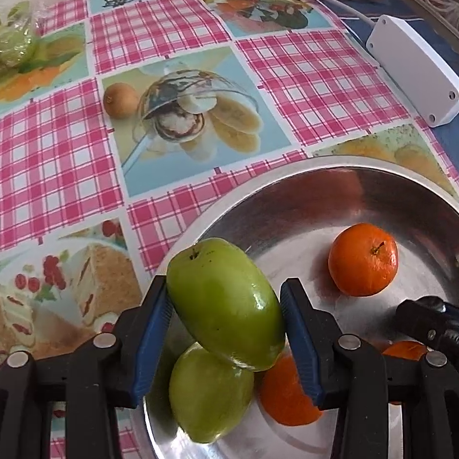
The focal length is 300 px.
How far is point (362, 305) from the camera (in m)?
0.159
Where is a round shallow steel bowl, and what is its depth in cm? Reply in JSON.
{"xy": [287, 216], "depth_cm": 16.7}
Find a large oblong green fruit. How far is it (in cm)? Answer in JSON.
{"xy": [224, 300], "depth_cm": 9.3}
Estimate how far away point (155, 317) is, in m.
0.087
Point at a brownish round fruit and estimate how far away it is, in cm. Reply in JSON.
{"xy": [121, 98], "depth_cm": 18.7}
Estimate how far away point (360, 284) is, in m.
0.140
